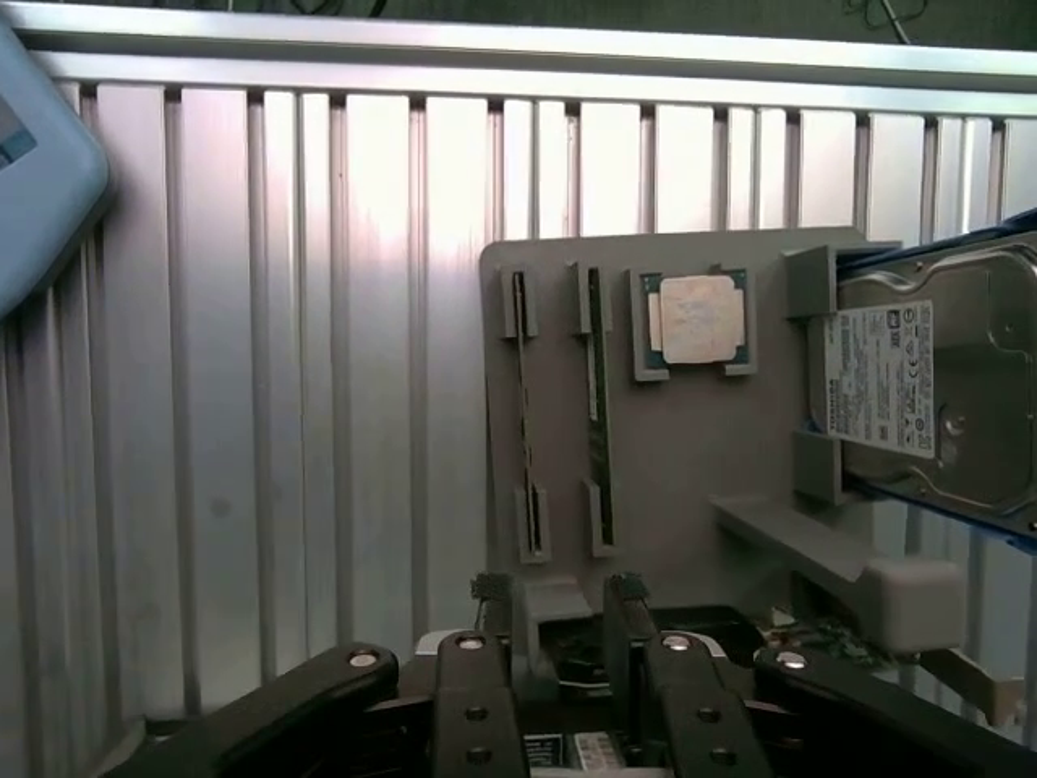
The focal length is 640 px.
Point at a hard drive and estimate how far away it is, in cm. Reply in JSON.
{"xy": [930, 399], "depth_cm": 24.6}
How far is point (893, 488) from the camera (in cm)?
27.6
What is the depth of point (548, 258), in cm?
32.5
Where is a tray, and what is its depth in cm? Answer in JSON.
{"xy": [697, 470], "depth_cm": 33.7}
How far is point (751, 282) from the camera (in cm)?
32.3
